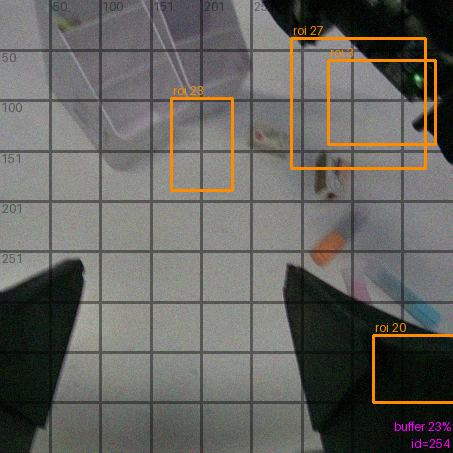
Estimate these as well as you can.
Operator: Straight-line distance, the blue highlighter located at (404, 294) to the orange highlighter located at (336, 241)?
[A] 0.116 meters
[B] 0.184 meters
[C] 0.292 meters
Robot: [A]
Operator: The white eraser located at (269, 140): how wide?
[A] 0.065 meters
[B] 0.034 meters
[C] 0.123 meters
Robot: [B]
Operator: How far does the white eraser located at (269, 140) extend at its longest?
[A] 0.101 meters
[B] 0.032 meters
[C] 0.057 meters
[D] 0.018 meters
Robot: [C]
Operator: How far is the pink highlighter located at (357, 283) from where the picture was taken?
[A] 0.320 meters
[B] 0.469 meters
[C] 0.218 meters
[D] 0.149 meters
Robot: [B]
